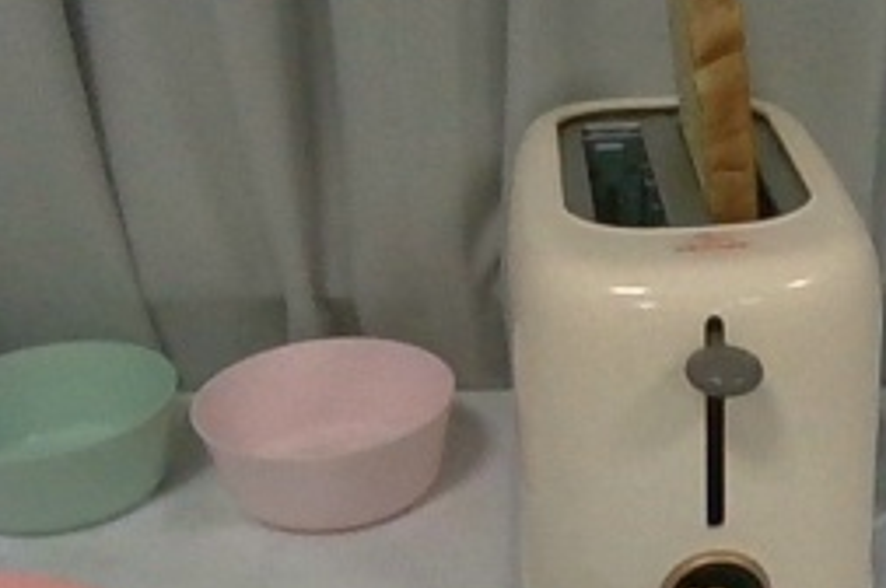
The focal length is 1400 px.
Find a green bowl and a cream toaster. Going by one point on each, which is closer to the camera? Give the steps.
Green bowl: at (36, 414), depth ~ 66.8 cm
Cream toaster: at (698, 362), depth ~ 43.8 cm
Compare the depths: 43.8 < 66.8
Closer: cream toaster
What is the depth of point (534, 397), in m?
0.48
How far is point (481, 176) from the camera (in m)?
0.64
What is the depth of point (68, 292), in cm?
68.0
